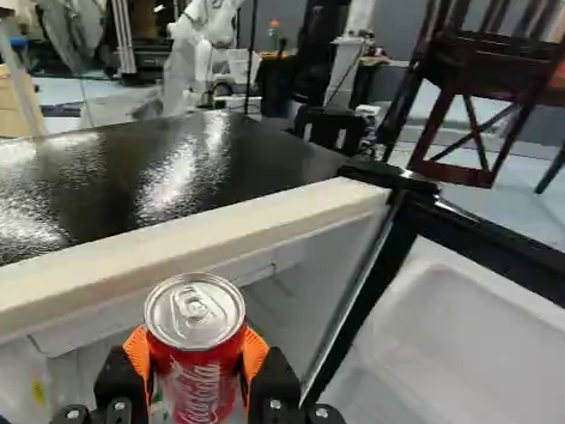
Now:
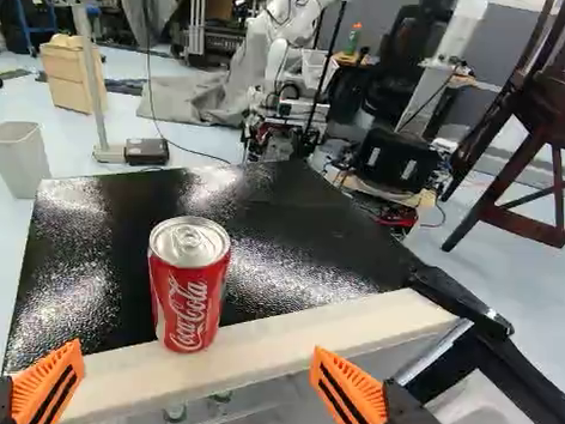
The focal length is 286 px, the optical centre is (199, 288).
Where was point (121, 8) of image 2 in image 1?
[48, 39]
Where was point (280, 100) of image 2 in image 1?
[214, 97]
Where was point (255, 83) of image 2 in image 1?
[188, 86]
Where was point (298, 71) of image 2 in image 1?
[227, 71]
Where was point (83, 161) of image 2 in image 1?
hidden
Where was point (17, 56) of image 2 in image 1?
out of view
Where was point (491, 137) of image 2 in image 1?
[410, 103]
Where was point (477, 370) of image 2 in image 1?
[418, 237]
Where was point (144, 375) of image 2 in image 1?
[70, 274]
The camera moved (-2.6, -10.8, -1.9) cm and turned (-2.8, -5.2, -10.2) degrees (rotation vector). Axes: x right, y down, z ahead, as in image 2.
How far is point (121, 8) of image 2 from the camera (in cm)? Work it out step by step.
In image 1: (48, 39)
Lens distortion: small
Without the rotation = (48, 39) rotated by (2.8, 5.2, 10.2) degrees = (121, 2)
Parallax in y = 2 − 8 = -6 px, too small to triangulate
Estimated depth ≈ 597.0 cm
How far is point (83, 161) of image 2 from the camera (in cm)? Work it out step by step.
In image 1: hidden, so can't triangulate
Estimated depth ≈ 229.4 cm
